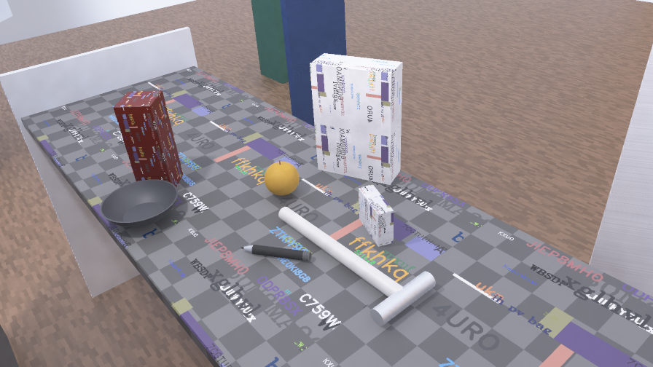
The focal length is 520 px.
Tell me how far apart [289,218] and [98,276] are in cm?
112.3

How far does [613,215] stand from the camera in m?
1.465

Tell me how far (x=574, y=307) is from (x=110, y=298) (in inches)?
59.41

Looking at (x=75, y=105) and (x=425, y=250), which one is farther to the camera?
(x=75, y=105)

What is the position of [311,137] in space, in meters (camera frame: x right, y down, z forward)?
(-0.035, -0.108, 1.207)

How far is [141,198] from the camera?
3.320 ft

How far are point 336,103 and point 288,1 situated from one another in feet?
4.204

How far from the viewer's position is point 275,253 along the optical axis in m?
0.847

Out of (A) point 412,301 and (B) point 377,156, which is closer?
(A) point 412,301

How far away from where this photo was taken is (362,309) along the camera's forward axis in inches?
29.52

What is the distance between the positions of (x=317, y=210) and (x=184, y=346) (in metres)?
0.856

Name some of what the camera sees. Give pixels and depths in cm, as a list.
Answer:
- marker [279, 252]: 84.6 cm
- hammer [364, 270]: 78.4 cm
- bowl [139, 203]: 100.7 cm
- box [358, 116]: 96.7 cm

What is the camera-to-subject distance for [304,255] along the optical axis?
835mm

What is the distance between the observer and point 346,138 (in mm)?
1007

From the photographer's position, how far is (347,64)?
939 millimetres

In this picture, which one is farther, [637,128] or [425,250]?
[637,128]

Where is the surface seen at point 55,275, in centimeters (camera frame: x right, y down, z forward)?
(-98.5, 33.4, 187.1)

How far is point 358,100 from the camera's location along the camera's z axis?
3.114 ft
